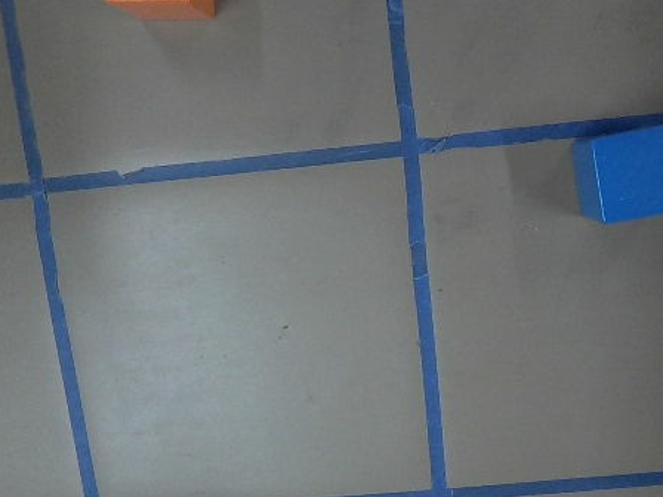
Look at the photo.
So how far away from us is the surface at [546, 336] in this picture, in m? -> 0.44
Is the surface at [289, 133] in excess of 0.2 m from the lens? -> Yep
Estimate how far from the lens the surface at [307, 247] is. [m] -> 0.45
